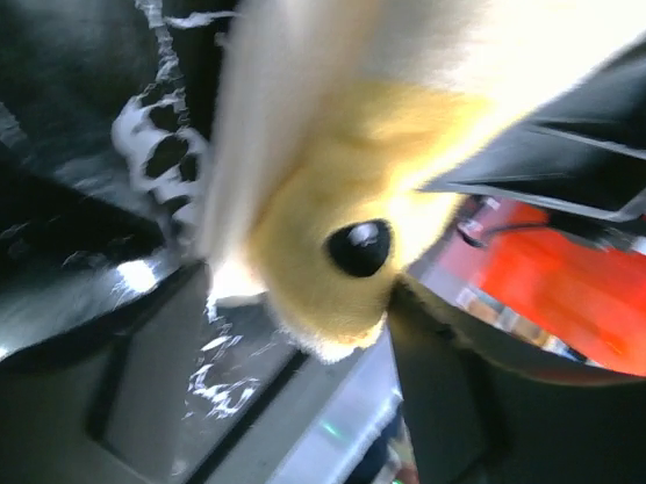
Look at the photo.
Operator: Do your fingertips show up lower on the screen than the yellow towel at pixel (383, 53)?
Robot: yes
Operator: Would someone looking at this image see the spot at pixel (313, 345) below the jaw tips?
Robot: yes
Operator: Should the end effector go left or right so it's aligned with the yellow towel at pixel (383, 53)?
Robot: right
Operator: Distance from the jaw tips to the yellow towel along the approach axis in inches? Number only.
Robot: 0.5
